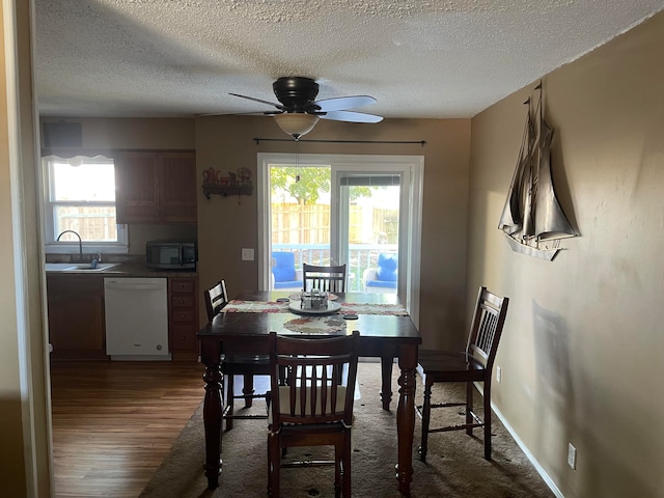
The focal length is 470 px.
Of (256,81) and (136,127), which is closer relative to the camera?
(256,81)

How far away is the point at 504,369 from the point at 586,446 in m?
1.13

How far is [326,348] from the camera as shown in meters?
2.08

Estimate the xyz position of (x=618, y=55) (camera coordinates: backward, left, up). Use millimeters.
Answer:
(-2047, -1251, 843)

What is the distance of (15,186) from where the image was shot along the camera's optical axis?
157 centimetres

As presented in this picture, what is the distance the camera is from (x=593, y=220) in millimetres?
2189

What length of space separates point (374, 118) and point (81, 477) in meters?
2.70

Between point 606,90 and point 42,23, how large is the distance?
8.28ft

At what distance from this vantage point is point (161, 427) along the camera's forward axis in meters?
3.19

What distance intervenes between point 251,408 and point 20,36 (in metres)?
2.76

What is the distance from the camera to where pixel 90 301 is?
14.3 feet

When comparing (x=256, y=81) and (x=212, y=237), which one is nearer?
(x=256, y=81)

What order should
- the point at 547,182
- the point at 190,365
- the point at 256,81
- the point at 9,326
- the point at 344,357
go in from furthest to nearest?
the point at 190,365, the point at 256,81, the point at 547,182, the point at 344,357, the point at 9,326

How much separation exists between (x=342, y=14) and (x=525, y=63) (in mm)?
1199

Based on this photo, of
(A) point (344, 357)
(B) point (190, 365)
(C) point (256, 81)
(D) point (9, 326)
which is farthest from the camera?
(B) point (190, 365)

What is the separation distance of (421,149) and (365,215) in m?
0.80

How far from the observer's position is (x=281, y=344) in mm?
2082

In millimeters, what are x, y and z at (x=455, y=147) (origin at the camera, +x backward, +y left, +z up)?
(-4316, -1140, 930)

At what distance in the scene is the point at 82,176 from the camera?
16.0ft

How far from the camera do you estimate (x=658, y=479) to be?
1.74 m

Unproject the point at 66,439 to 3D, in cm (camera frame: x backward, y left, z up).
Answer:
(-303, 171, -123)

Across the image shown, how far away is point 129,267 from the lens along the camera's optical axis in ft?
15.2

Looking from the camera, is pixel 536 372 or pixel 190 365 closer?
pixel 536 372
